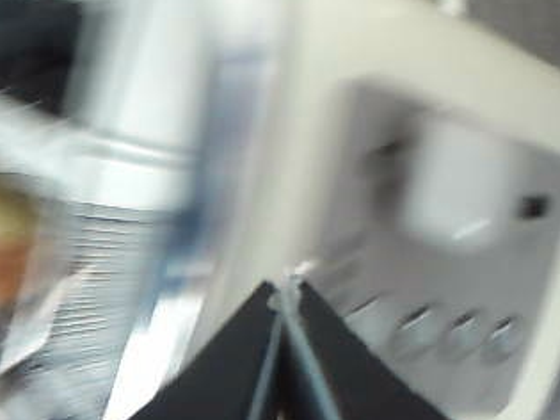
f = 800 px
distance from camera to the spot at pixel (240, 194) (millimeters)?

164 mm

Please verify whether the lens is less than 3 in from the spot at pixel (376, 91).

no

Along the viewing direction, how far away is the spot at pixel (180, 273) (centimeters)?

17.0 cm

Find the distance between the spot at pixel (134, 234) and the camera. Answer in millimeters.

180 mm

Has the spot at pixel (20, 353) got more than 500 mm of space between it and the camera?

no

